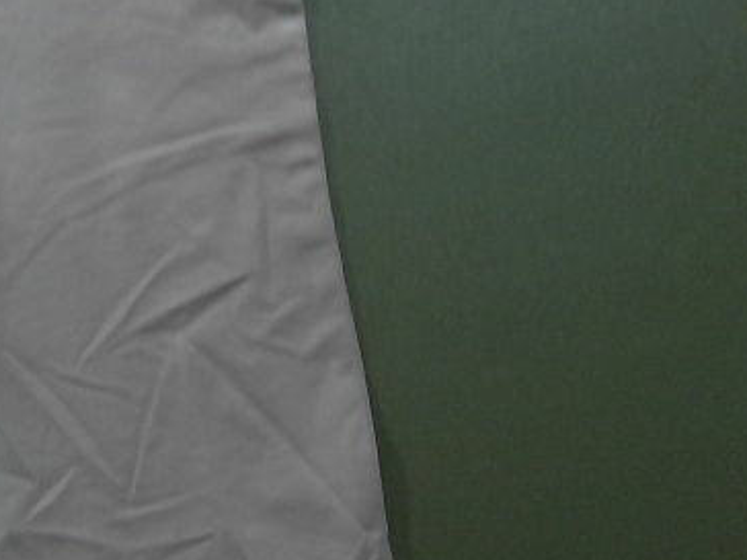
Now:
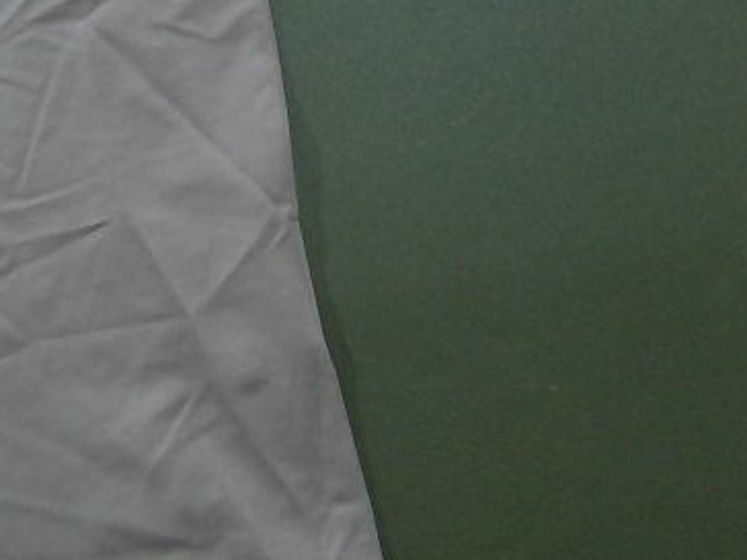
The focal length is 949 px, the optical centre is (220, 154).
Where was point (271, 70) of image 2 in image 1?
[357, 390]
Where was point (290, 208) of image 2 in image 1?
[380, 533]
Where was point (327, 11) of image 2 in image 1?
[406, 332]
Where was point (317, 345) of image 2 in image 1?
out of view
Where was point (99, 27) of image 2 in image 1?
[196, 341]
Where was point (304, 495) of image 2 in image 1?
out of view
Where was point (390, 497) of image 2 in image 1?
out of view
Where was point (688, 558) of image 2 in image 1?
out of view
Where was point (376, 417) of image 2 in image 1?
out of view
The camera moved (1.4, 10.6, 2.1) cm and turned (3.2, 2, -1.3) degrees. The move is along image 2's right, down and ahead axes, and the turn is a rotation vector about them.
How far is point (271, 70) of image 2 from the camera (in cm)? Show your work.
In image 1: (357, 390)
Lens distortion: small
Corrected for the turn = (357, 390) rotated by (-3.2, -2, 1.3) degrees = (319, 449)
Parallax in y = 449 - 70 = 379 px
Pixels from centre = 449 - 154 = 295 px
Depth = (focal length · move down - pixels from centre · move ahead) / parallax = (949 · 10.6 - 295 · 2.1) / 379 = (10059.4 - 619.5) / 379 = 9439.9 / 379 = 24.9 cm
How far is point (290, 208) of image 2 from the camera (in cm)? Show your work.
In image 1: (380, 533)
Lens distortion: small
Corrected for the turn = (380, 533) rotated by (-3.2, -2, 1.3) degrees = (340, 597)
Parallax in y = 597 - 208 = 389 px
Pixels from centre = 597 - 154 = 443 px
Depth = (focal length · move down - pixels from centre · move ahead) / parallax = (949 · 10.6 - 443 · 2.1) / 389 = (10059.4 - 930.3) / 389 = 9129.1 / 389 = 23.5 cm
